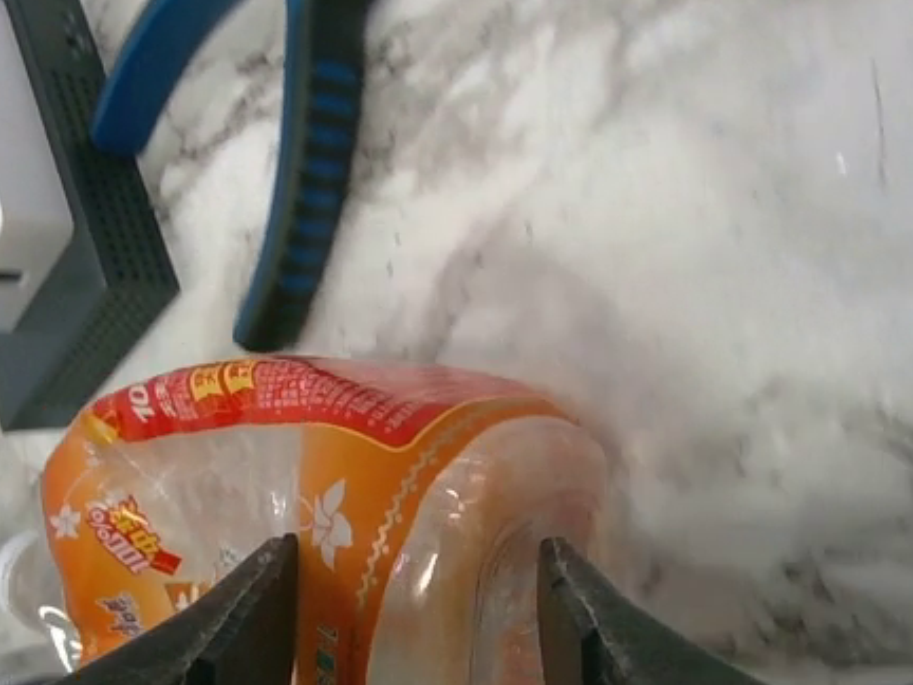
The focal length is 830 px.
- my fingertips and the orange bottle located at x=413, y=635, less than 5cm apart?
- Yes.
